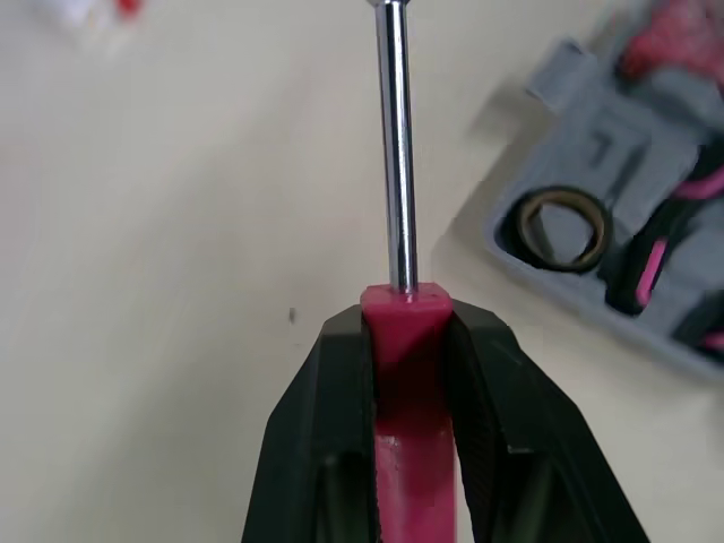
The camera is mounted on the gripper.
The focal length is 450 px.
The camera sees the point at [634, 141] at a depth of 20.4 cm.
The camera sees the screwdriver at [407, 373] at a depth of 8.8 cm.
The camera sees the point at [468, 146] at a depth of 22.4 cm.
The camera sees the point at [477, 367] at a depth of 7.0 cm.
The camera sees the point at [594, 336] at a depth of 18.0 cm.
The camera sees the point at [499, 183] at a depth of 21.2 cm.
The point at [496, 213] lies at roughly 19.7 cm from the camera.
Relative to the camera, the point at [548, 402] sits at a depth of 6.5 cm.
